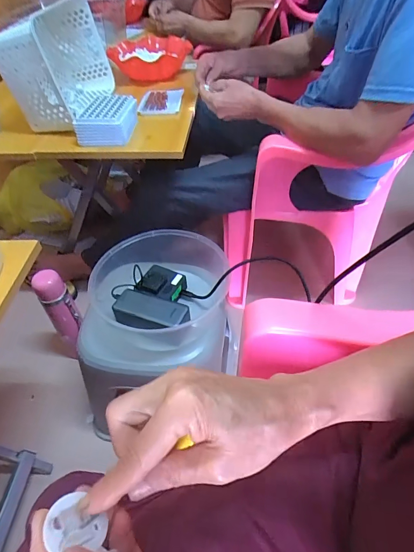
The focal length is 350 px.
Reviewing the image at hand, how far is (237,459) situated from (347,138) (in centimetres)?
54.8

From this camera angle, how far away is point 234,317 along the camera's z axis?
103.7 centimetres

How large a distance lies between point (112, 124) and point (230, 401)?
1.972 feet

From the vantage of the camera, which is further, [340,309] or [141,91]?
[141,91]

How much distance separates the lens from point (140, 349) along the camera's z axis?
594 millimetres

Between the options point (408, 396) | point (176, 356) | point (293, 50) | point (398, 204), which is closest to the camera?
point (408, 396)

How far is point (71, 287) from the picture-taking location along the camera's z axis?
1078 mm

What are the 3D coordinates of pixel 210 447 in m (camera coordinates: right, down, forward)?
(0.002, 0.096, 0.196)

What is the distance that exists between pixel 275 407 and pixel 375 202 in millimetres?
770

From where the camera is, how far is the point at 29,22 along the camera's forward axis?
593 millimetres

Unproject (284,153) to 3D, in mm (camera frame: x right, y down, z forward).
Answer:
(146, -232, 662)

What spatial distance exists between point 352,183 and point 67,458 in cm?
87.9

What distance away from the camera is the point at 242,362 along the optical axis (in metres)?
0.404

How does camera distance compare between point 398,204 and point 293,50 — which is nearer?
point 293,50

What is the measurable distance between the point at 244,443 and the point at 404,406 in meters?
0.165

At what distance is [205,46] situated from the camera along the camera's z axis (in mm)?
1192

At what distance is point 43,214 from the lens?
3.803 feet

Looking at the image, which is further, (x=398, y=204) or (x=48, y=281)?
(x=398, y=204)

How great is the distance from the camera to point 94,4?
131.4 centimetres

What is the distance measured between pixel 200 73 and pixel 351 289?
0.695m

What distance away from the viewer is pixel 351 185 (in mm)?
762

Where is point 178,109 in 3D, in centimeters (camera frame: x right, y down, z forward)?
(-6.4, -37.6, 79.0)

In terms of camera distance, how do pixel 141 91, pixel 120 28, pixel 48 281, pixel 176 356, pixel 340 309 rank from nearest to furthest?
pixel 340 309, pixel 176 356, pixel 48 281, pixel 141 91, pixel 120 28
